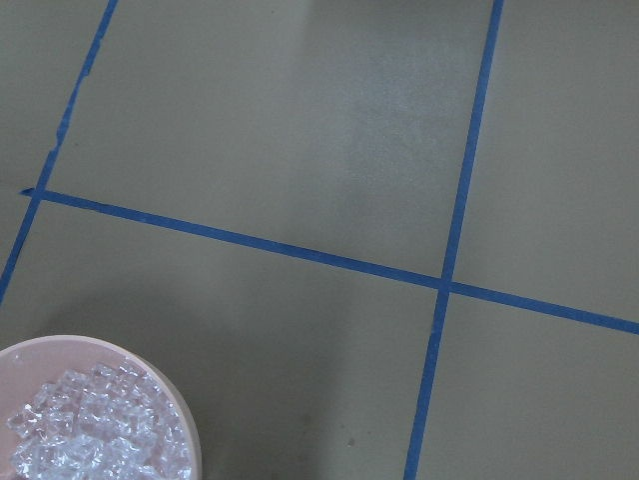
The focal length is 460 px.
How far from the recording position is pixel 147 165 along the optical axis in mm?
457

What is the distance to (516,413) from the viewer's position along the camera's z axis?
392 mm

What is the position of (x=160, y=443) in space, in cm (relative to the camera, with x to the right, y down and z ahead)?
(-12.6, 16.1, 36.2)

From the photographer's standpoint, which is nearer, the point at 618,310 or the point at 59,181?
the point at 618,310

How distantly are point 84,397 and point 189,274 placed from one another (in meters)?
0.13

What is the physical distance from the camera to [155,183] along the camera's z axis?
45.2 cm

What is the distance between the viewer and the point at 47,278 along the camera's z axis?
1.430 ft

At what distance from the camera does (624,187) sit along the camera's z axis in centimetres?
43.2

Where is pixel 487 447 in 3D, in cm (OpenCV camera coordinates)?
(14.0, 17.5, 38.7)

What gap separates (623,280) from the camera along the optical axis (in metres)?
0.41

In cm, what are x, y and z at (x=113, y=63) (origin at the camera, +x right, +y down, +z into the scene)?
(-21.8, -18.4, 48.4)

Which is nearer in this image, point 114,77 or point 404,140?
point 404,140

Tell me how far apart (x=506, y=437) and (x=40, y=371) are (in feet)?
1.27

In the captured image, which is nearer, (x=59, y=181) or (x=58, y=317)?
(x=58, y=317)

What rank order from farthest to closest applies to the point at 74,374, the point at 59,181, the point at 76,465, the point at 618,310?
the point at 59,181 → the point at 618,310 → the point at 74,374 → the point at 76,465

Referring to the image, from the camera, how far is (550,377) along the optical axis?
0.40 metres

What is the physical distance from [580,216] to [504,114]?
0.12m

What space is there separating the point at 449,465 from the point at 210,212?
1.012 ft

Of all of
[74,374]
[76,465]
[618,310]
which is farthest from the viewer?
[618,310]

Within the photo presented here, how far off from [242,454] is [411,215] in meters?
0.26

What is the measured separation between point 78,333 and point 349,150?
0.31 m

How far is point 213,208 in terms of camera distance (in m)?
0.44

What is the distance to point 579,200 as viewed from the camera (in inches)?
16.96
